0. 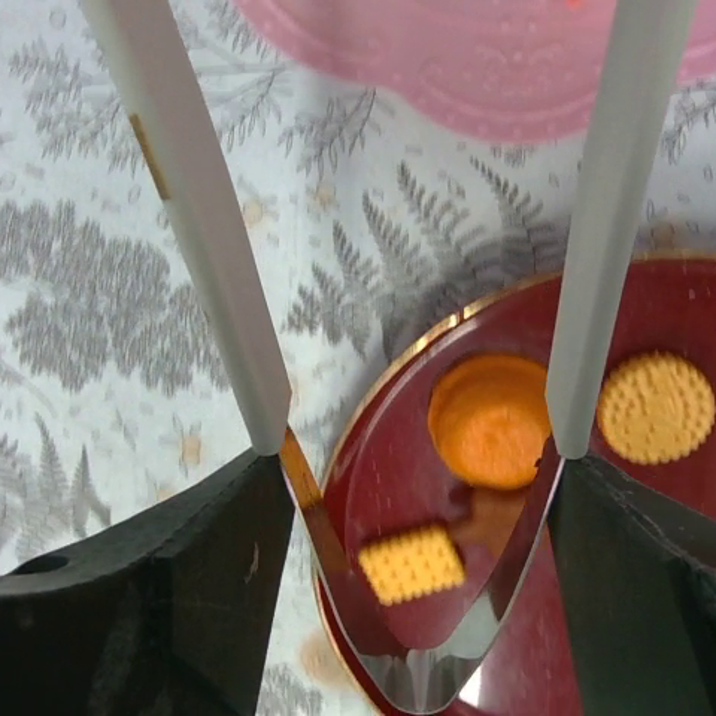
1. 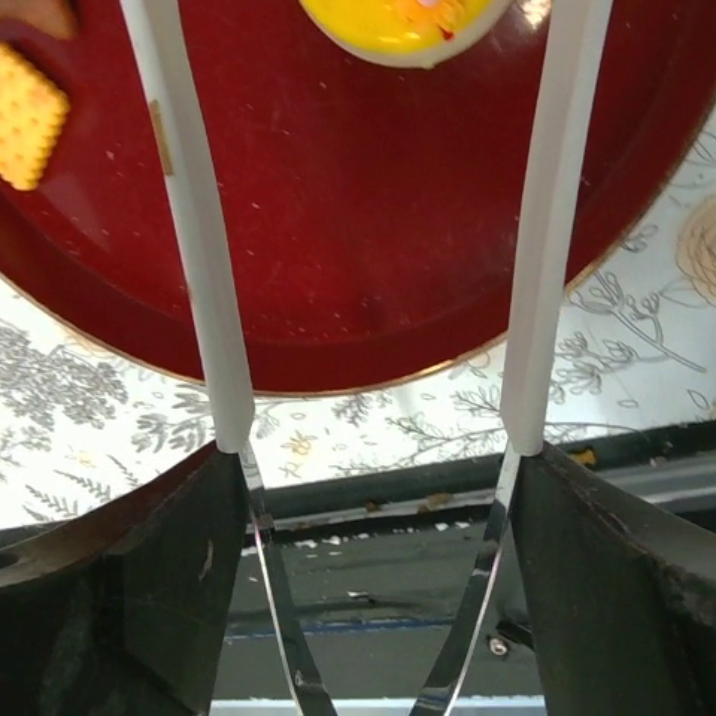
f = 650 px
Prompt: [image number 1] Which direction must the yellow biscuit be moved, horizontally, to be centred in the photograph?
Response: right

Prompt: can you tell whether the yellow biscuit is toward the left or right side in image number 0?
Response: right

